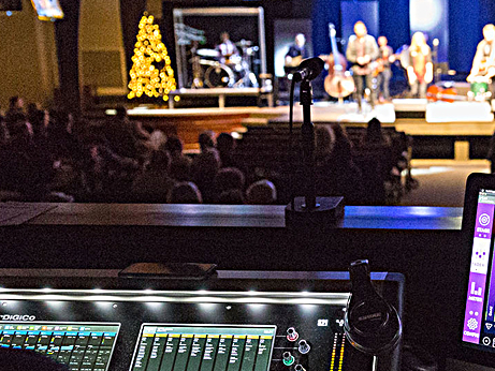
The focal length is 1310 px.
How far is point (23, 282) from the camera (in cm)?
288.3
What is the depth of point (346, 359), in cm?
263.0
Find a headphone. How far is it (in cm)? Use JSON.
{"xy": [369, 314], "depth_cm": 263.3}
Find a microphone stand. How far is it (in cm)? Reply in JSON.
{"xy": [309, 201], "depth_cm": 304.6}
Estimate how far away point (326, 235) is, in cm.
303.7
